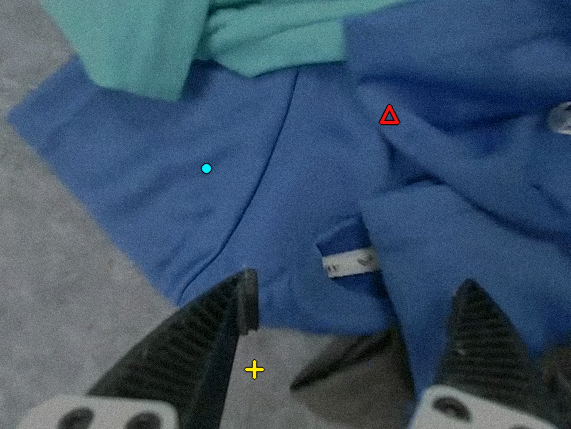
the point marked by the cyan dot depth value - 161 millimetres
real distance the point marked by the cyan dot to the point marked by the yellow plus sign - 90 millimetres
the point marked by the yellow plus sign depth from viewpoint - 178 millimetres
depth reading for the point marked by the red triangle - 147 millimetres
